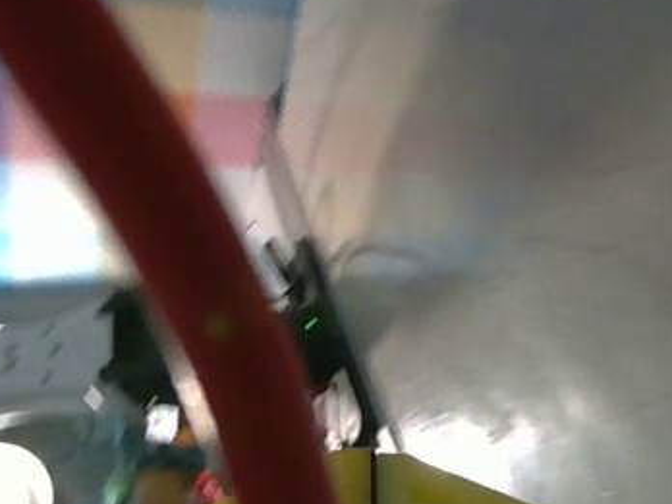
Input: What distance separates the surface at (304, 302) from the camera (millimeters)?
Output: 596 mm
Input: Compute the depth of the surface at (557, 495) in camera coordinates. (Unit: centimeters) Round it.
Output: 29 cm
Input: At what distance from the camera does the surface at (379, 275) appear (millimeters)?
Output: 474 mm
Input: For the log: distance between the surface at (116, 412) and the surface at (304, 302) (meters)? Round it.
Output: 0.17 m
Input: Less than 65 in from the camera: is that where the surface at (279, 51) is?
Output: yes
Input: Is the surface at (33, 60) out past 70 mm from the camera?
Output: no
